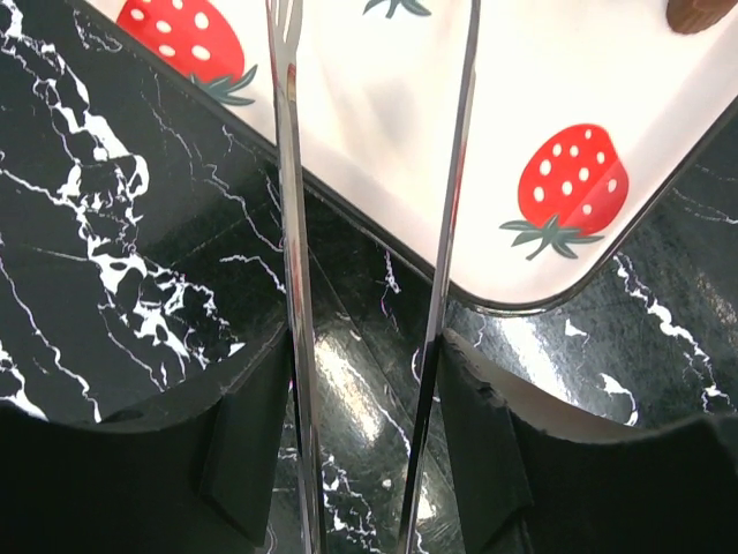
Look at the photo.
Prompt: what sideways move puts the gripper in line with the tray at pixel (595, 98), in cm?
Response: Right: 10.1 centimetres

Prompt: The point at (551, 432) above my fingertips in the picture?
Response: No

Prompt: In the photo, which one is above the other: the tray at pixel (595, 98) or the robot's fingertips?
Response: The tray at pixel (595, 98)

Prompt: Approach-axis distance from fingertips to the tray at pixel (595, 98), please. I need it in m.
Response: 0.109 metres

